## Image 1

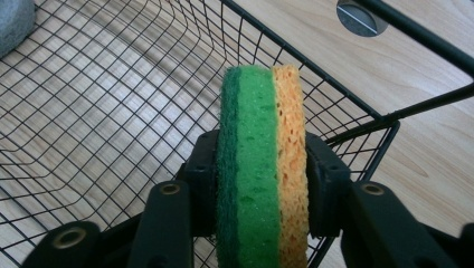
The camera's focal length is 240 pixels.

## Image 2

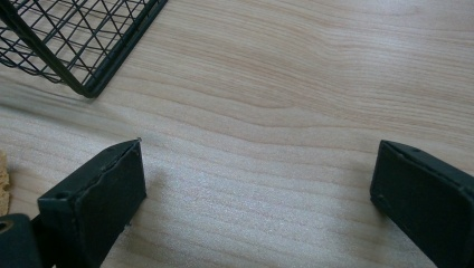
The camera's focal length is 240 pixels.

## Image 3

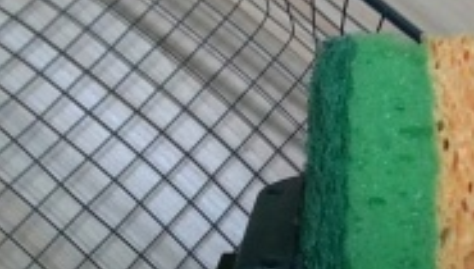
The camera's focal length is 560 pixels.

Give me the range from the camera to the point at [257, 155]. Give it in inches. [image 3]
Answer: 8.5 inches
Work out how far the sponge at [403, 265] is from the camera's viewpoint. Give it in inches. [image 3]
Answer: 2.7 inches
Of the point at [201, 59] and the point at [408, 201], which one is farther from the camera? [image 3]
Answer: the point at [201, 59]
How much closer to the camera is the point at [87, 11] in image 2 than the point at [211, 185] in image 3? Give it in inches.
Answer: 2.8 inches
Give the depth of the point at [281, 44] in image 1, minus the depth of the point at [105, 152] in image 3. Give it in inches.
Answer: -4.2 inches
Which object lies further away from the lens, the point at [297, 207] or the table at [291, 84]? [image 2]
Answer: the table at [291, 84]
